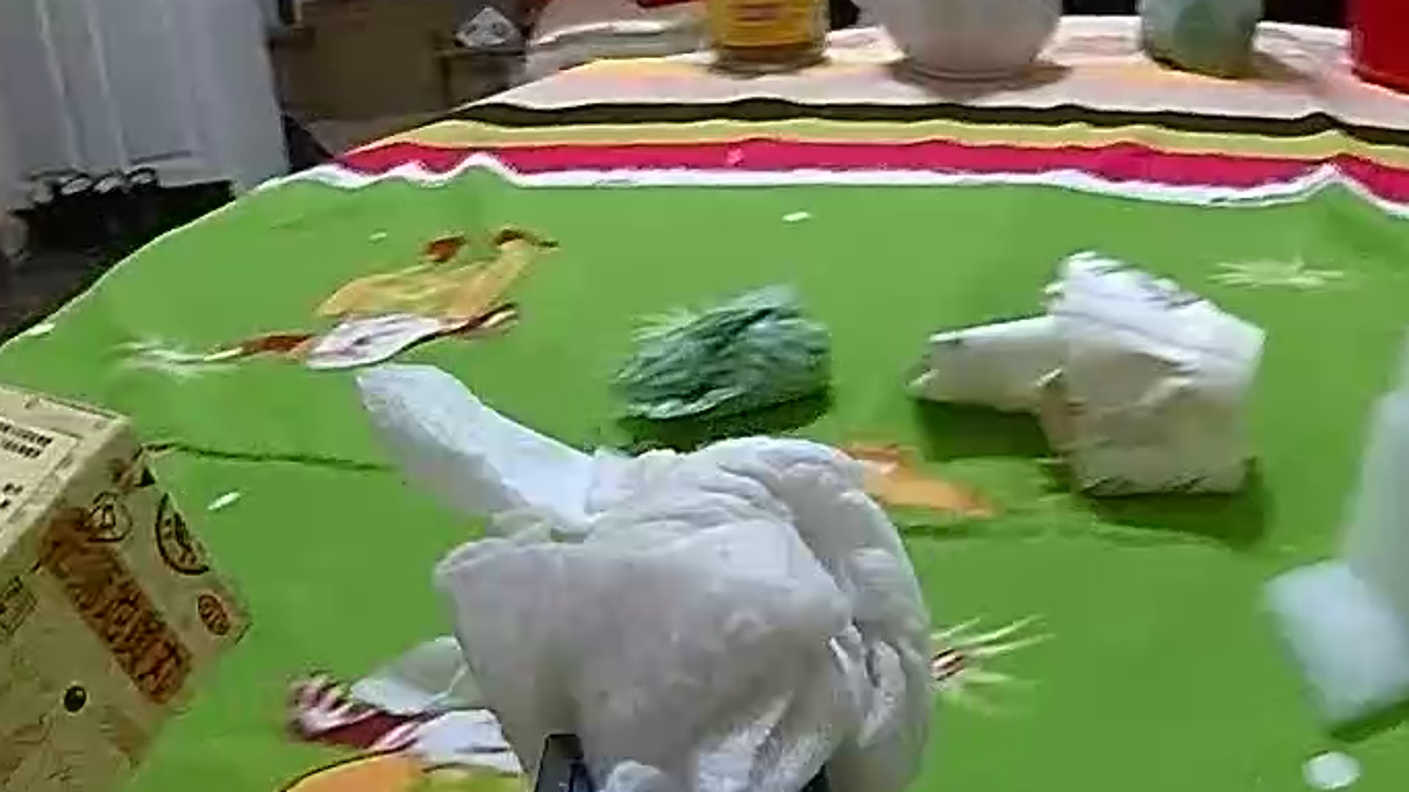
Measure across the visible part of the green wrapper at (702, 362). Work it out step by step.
True size ≈ 7.4 cm
Endpoints: (614, 382), (825, 335)
Size in pixels = √((825 − 614)² + (382 − 335)²) = 216 px
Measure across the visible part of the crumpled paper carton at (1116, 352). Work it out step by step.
True size ≈ 6.5 cm
Endpoints: (1062, 467), (1152, 277)
Size in pixels = √((1152 − 1062)² + (467 − 277)²) = 210 px
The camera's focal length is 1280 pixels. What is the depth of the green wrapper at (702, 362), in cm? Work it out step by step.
Depth = focal length × true size ÷ size in pixels = 1280 × 7.4 ÷ 216 = 43.9 cm
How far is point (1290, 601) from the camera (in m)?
0.312
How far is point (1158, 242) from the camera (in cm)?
54.9
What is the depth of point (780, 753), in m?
0.108
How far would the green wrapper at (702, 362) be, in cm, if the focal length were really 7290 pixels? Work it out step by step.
Depth = focal length × true size ÷ size in pixels = 7290 × 7.4 ÷ 216 = 249.8 cm
